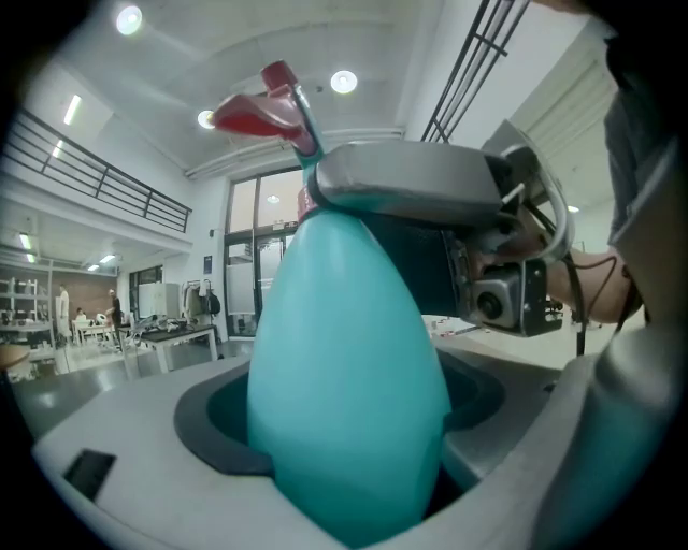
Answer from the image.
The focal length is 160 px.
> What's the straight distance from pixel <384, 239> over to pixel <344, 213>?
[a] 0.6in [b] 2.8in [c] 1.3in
c
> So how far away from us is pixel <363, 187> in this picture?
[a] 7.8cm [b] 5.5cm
b
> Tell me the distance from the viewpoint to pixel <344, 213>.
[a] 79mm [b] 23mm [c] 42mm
a
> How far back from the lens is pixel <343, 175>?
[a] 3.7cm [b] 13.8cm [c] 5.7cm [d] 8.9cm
c
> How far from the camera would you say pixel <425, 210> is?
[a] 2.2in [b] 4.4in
a
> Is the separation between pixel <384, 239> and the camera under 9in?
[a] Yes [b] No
a
